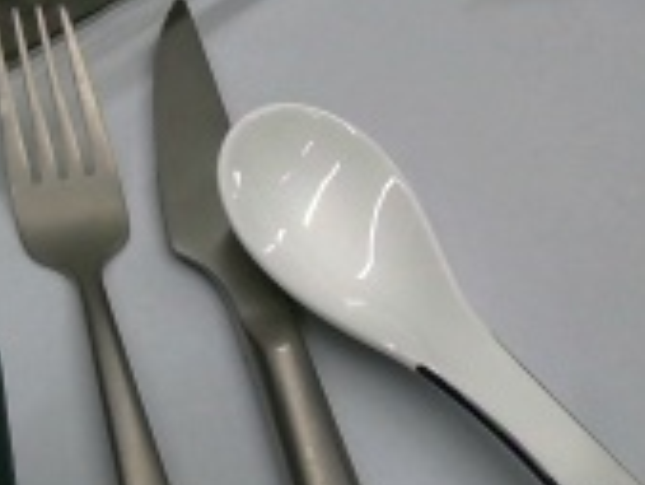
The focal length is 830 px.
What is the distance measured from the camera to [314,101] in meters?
0.226

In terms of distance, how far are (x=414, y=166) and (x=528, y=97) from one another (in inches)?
1.94

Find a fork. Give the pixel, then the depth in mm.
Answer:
[104,341], 158 mm

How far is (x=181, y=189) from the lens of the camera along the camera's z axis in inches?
7.46

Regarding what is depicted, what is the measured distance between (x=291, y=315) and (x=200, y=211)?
1.39 inches

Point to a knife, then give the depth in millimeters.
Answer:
(269, 364), 157 millimeters

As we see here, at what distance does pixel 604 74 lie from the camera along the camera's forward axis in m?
0.250

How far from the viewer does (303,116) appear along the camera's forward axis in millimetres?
184

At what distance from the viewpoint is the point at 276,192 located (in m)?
0.172

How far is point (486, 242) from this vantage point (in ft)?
0.635

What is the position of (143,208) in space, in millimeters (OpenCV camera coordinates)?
(-41, -8, 192)

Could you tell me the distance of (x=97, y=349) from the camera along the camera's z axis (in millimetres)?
157

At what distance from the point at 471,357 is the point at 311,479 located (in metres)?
0.037

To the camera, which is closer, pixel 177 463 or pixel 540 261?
pixel 177 463

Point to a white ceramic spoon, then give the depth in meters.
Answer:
(429,307), 0.160 meters

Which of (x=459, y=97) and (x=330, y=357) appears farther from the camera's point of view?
(x=459, y=97)

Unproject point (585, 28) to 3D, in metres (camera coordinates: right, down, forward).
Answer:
(0.084, -0.067, 0.268)

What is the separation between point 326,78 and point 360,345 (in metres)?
0.094

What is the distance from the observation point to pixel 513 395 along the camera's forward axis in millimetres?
146

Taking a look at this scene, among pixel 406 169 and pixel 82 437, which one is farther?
pixel 406 169
